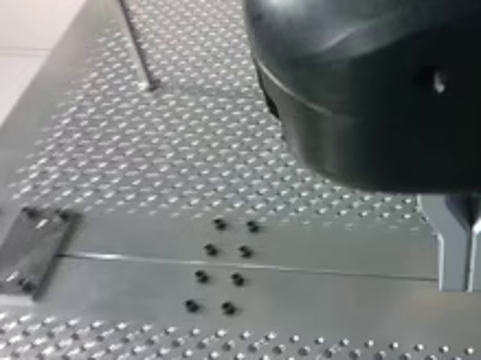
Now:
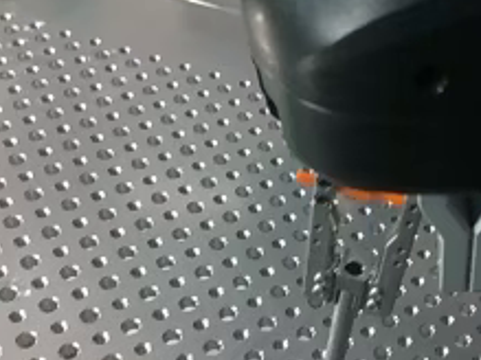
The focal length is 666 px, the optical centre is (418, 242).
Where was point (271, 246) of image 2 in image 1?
out of view
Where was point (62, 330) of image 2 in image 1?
out of view
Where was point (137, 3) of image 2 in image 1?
[333, 291]
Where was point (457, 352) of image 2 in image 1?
out of view
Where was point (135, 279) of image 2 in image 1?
out of view
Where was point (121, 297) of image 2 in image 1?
out of view
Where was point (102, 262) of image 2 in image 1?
out of view
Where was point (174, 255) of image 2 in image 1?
out of view
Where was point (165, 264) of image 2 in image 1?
out of view
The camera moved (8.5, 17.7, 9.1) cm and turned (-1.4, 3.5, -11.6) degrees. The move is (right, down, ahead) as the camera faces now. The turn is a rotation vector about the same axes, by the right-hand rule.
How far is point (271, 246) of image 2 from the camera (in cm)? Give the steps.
Match in image 1: out of view, so can't triangulate
Estimated depth ≈ 36.6 cm
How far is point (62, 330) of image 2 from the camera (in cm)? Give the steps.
Match in image 1: out of view, so can't triangulate
Estimated depth ≈ 31.8 cm
